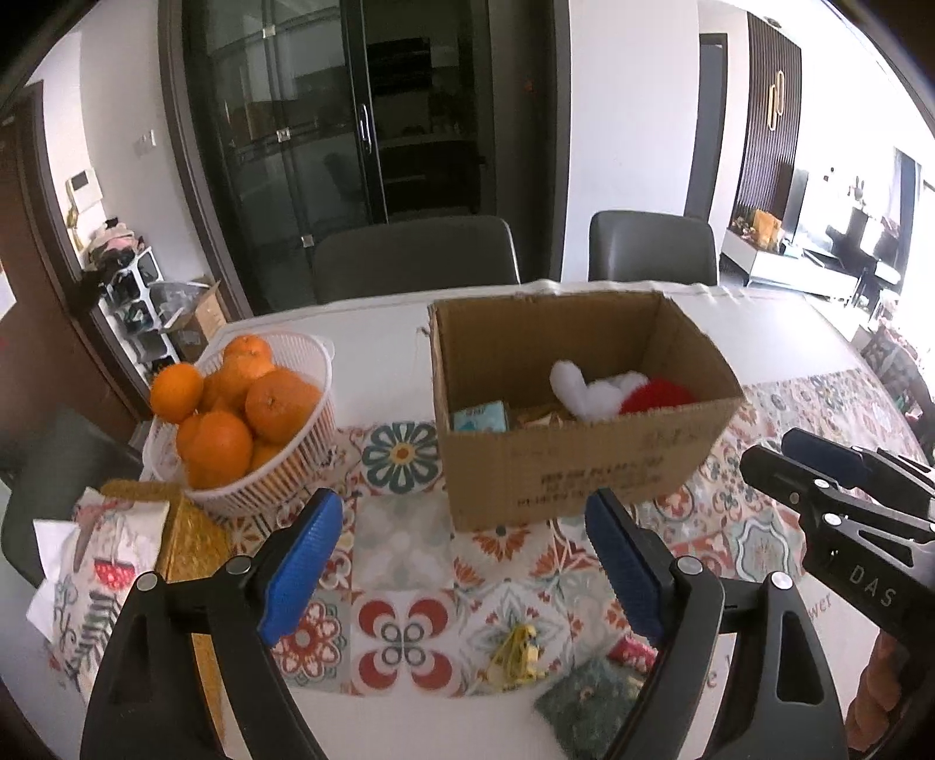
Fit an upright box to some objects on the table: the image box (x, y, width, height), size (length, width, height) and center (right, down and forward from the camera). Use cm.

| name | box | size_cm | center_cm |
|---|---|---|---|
| yellow toy | [486, 624, 61, 67] | [5.2, 4.3, 2.4] | [3.6, 21.3, 21.5] |

